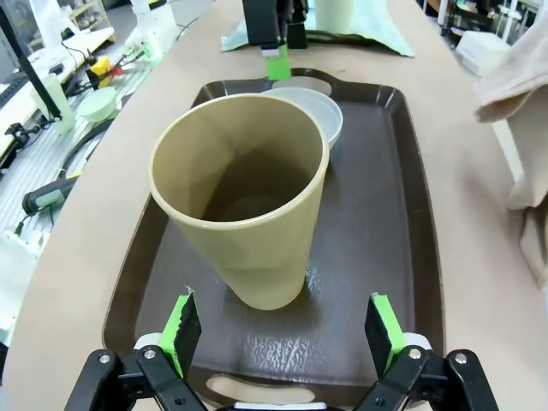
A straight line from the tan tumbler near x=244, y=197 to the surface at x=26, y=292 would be 30.8 cm long.
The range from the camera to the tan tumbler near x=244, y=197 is 23.0 cm.
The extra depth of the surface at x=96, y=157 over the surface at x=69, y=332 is 14.4 cm.
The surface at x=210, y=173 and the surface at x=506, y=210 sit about 33.0 cm from each other.
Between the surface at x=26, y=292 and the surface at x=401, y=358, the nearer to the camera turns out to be the surface at x=401, y=358.
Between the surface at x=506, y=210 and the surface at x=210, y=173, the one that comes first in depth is the surface at x=210, y=173.
